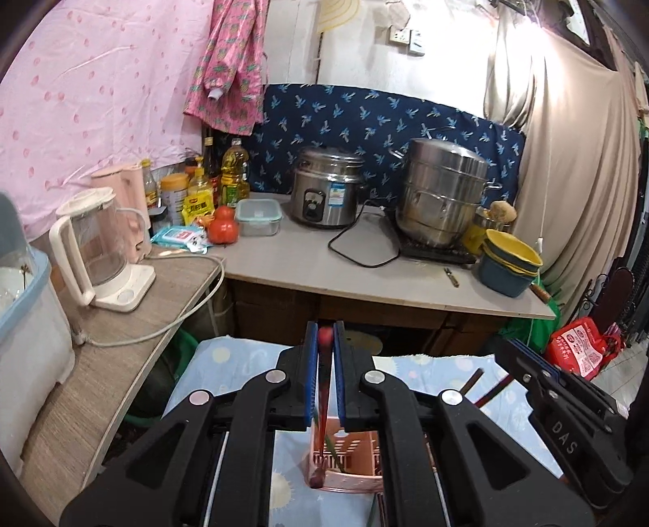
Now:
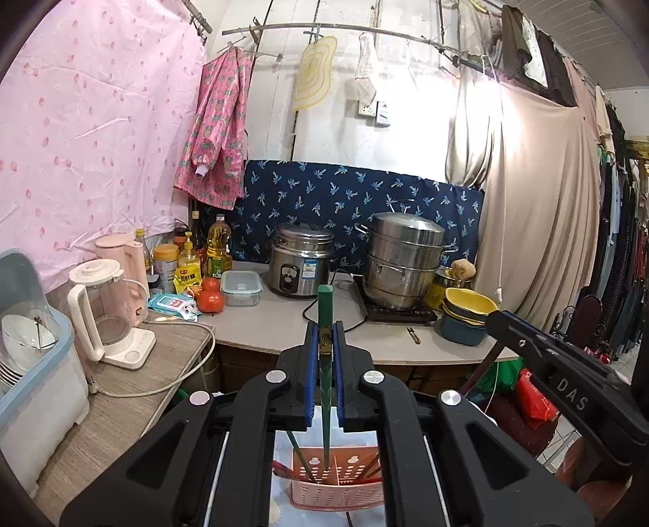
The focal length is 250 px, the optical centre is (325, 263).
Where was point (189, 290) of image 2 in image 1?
[199, 221]
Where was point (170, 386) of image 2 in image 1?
[167, 328]
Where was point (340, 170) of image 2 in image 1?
[371, 94]
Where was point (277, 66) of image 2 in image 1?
out of view
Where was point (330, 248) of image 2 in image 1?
[360, 174]
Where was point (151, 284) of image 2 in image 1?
[156, 216]
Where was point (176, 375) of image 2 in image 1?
[175, 316]
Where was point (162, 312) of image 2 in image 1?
[167, 246]
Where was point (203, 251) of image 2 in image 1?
[217, 180]
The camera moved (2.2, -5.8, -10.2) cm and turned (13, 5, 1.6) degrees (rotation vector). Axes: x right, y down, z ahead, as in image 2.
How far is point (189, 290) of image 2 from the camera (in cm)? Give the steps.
Match in image 1: (199, 221)
Lens distortion: too large to triangulate
Depth by eye ≈ 77.3 cm
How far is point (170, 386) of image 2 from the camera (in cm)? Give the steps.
Match in image 1: (167, 328)
Lens distortion: too large to triangulate
Depth by eye ≈ 40.1 cm
